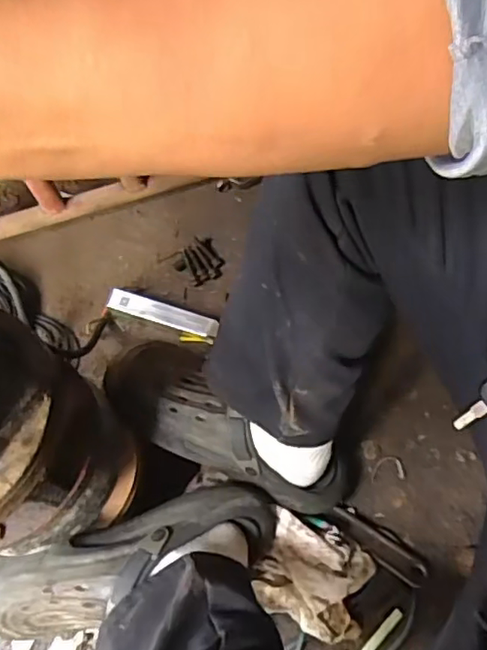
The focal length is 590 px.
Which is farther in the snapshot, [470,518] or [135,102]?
[470,518]

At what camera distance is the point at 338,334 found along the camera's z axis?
502 millimetres

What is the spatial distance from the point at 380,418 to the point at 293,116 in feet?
1.923

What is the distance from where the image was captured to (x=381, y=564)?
0.683 metres

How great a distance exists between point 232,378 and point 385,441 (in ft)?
0.829

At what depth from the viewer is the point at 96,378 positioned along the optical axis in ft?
2.714

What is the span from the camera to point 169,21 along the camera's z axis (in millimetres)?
205

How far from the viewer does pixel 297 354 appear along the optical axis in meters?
0.533

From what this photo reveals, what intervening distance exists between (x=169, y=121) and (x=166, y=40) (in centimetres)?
2.9

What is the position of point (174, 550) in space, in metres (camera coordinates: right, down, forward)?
(-0.068, 0.221, 0.601)

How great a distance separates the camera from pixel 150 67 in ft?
0.675

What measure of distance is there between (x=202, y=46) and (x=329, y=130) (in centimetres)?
6.0

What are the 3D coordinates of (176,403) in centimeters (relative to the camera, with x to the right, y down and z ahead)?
(-7.2, 8.4, 64.8)

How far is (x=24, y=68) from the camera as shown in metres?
0.198

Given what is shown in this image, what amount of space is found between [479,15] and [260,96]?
0.085 metres

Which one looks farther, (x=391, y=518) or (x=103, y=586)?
(x=391, y=518)

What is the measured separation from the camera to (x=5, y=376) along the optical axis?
39.7 centimetres

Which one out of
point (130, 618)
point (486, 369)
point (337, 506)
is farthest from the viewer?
point (337, 506)

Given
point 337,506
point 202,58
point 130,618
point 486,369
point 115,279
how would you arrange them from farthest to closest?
point 115,279
point 337,506
point 130,618
point 486,369
point 202,58

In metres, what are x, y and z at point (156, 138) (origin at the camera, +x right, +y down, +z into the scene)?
(-0.033, -0.072, 0.225)

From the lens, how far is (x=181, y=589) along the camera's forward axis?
0.521 meters

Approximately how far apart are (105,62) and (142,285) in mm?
675
